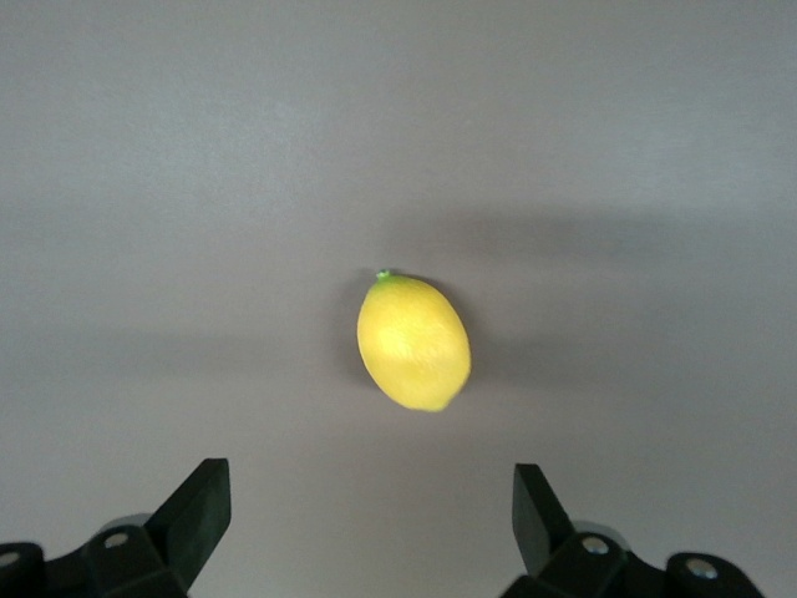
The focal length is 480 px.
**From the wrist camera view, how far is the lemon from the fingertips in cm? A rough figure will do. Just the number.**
13

